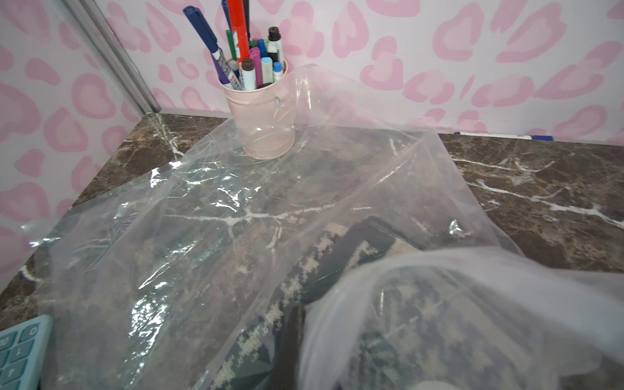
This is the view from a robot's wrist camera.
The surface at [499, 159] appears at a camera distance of 348mm.
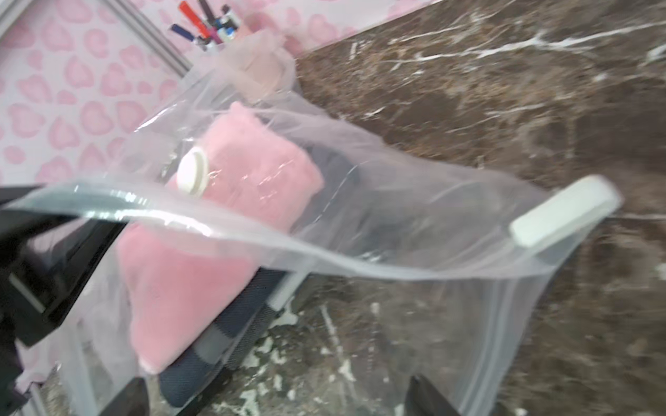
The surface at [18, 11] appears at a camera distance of 563mm.
